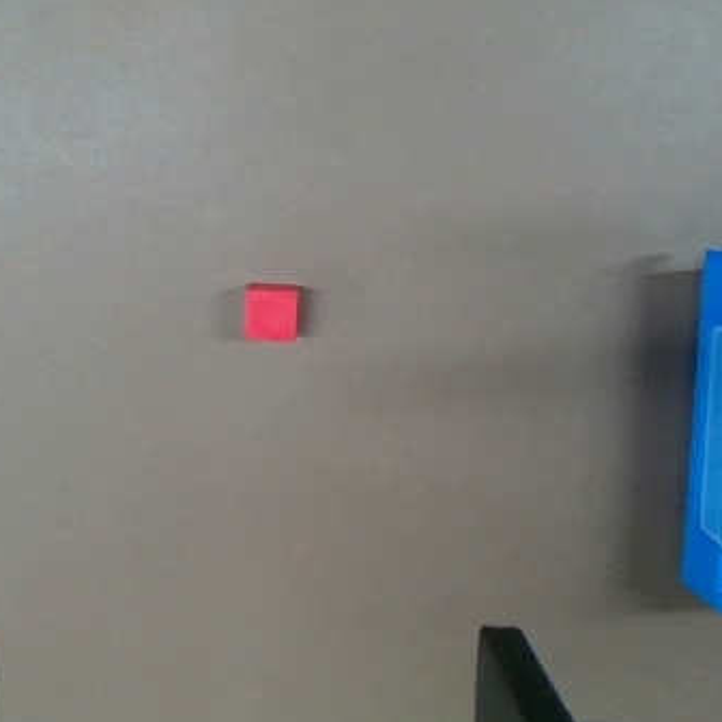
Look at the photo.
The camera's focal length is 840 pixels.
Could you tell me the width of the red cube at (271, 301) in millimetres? 35
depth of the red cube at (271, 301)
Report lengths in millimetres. 563
